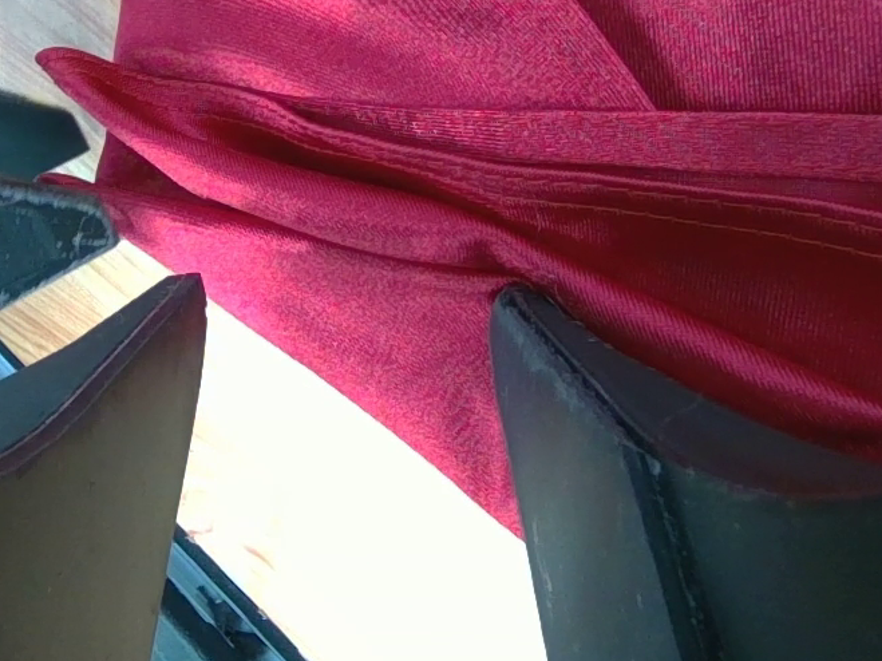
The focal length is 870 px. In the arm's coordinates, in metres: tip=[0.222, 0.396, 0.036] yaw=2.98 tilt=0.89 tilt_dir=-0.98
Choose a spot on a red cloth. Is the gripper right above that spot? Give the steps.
Red cloth: at (691, 23)
Going straight down, the gripper lands at: (398, 281)
Gap right in the picture ≈ 0.046 m
Gap up in the picture ≈ 0.048 m
Picture right, in the arm's axes = (cos(yaw), sin(yaw)) = (cos(2.98), sin(2.98)) = (-0.987, 0.161)
Picture up, in the arm's axes = (-sin(yaw), cos(yaw)) = (-0.161, -0.987)
Move = gap right × picture right + gap up × picture up = 0.046 × (-0.987, 0.161) + 0.048 × (-0.161, -0.987) = (-0.053, -0.040) m
Target = tip + move = (0.222, 0.396) + (-0.053, -0.040) = (0.169, 0.356) m
Distance to move = √((-0.053)² + (-0.040)²) = 0.066 m
Lined up (within 0.02 m)? 0.066 ≥ 0.02, so no
